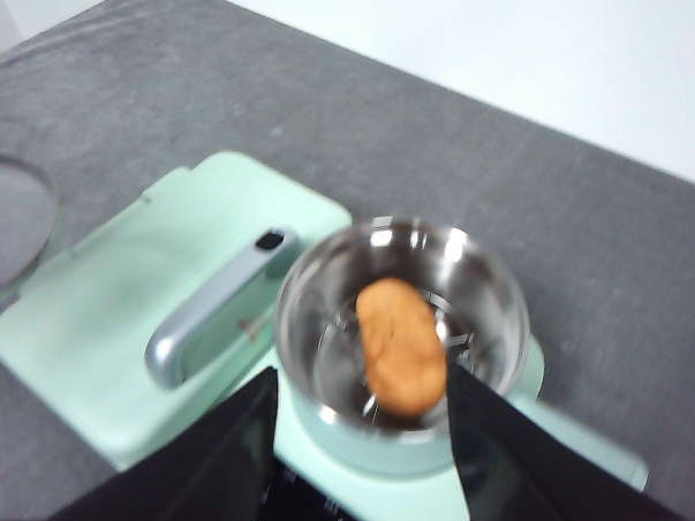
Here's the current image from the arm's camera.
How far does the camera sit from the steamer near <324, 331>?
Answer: About 36.4 centimetres.
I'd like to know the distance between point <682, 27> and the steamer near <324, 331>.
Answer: About 46.4 centimetres.
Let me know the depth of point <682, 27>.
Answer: About 50.0 centimetres.
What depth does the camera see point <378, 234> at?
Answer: About 36.5 centimetres.
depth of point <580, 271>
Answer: About 51.1 centimetres.
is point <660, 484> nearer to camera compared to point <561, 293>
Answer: Yes.
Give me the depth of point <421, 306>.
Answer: About 33.0 centimetres.
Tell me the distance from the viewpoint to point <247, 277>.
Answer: About 35.9 centimetres.
